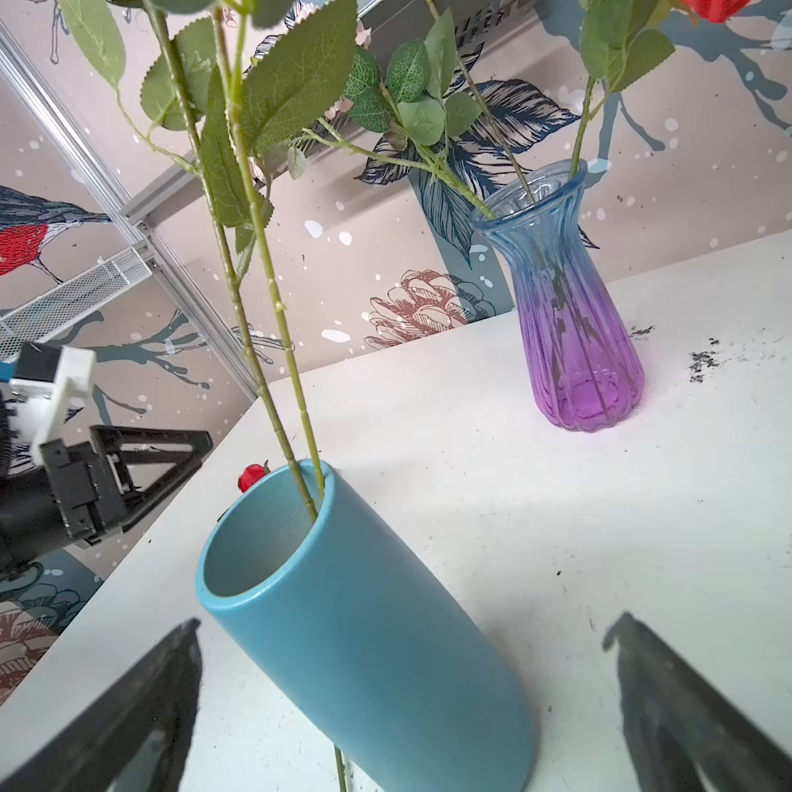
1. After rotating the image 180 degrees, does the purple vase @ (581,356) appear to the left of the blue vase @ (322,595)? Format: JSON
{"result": "yes"}
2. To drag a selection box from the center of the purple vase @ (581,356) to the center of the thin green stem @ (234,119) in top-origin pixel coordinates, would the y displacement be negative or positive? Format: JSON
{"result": "negative"}
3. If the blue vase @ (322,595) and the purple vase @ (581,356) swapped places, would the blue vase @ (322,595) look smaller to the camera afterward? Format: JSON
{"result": "yes"}
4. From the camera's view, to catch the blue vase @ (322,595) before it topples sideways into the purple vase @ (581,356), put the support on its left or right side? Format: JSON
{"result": "right"}
